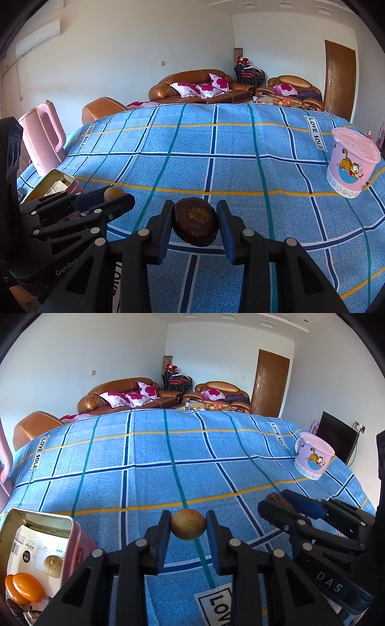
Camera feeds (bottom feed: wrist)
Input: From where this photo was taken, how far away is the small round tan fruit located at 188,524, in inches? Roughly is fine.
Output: 4 in
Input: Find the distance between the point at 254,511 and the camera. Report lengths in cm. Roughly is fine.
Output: 18 cm
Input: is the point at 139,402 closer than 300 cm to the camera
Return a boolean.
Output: true
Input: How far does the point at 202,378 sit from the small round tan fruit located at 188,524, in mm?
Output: 4228 mm
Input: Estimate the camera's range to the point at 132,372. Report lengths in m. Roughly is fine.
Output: 2.43 m
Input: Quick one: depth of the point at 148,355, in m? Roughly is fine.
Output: 2.56 m
